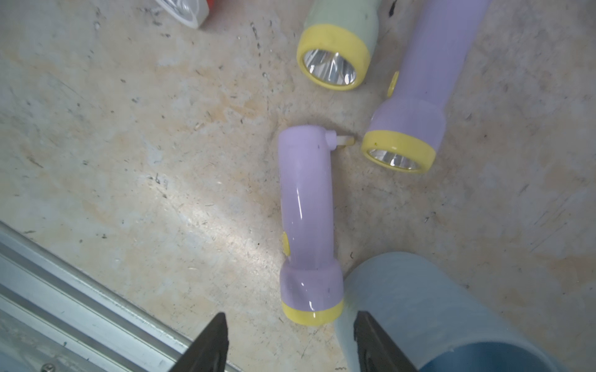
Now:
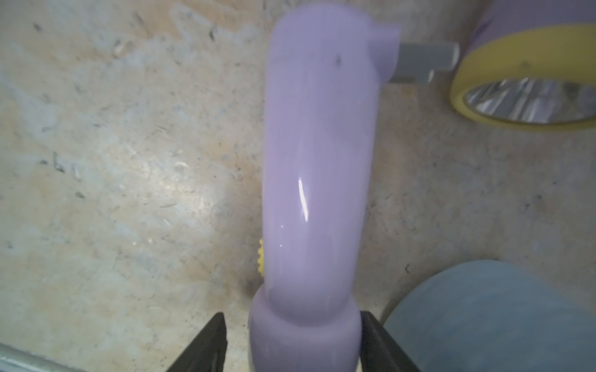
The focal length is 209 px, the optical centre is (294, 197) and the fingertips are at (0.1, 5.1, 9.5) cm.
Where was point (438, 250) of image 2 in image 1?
[371, 244]
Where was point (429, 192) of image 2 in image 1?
[361, 206]
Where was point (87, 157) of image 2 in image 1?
[172, 176]
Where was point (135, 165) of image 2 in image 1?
[195, 182]
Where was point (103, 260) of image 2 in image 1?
[169, 234]
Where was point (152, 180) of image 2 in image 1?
[203, 190]
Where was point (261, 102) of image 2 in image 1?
[264, 152]
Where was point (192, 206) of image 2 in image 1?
[223, 206]
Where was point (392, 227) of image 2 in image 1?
[339, 226]
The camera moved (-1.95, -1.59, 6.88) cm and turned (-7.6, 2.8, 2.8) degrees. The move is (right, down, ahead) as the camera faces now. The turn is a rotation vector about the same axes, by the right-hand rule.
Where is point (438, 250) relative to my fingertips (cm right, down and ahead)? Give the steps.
In image 1: (371, 244)
Lens distortion: small
Corrected for the turn = (371, 244) rotated by (7.6, -2.8, -2.8) degrees = (360, 212)
Shift in x = 360 - 438 = -78 px
Pixels from centre = 360 - 294 = 66 px
Depth = (focal length · move right - pixels from centre · move ahead) / shift = (209 · (-1.95) - 66 · 6.88) / (-78) = (-407.55 - 454.08) / (-78) = -861.63 / (-78) = 11.0 cm
Right of the camera ≈ 7.6 cm
Down from the camera ≈ 2.6 cm
From the fingertips = (right, down, depth) - fingertips = (7.6, 2.6, 11.0) - (0.1, 5.1, 9.5) = (7.5, -2.5, 1.5) cm
Between the fingers? no
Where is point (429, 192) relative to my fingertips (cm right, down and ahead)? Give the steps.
In image 1: (361, 206)
Lens distortion: small
Corrected for the turn = (361, 206) rotated by (7.6, -2.8, -2.8) degrees = (350, 175)
Shift in x = 350 - 429 = -79 px
Pixels from centre = 350 - 294 = 56 px
Depth = (focal length · move right - pixels from centre · move ahead) / shift = (209 · (-1.95) - 56 · 6.88) / (-79) = (-407.55 - 385.28) / (-79) = -792.83 / (-79) = 10.0 cm
Right of the camera = (x - centre x) · depth / focal length = (429 - 294) · 10.0 / 209 = 6.5 cm
Down from the camera = (y - centre y) · depth / focal length = (192 - 197) · 10.0 / 209 = -0.2 cm
From the fingertips = (right, down, depth) - fingertips = (6.5, -0.2, 10.0) - (0.1, 5.1, 9.5) = (6.4, -5.3, 0.5) cm
Between the fingers? no
